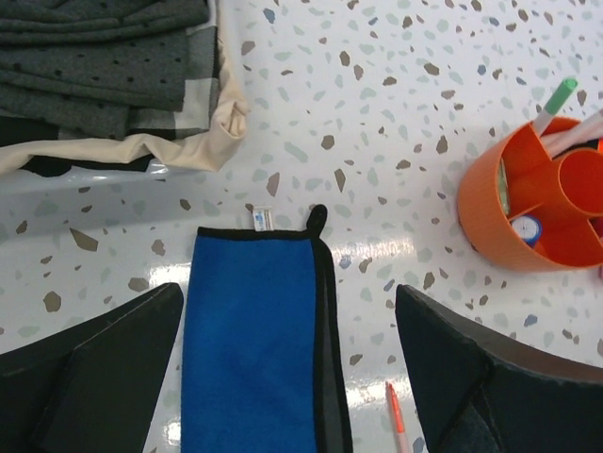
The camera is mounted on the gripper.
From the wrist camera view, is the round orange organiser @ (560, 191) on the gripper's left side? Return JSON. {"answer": false}
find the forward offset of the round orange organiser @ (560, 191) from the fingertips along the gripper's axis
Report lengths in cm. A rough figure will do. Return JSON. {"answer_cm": 15}
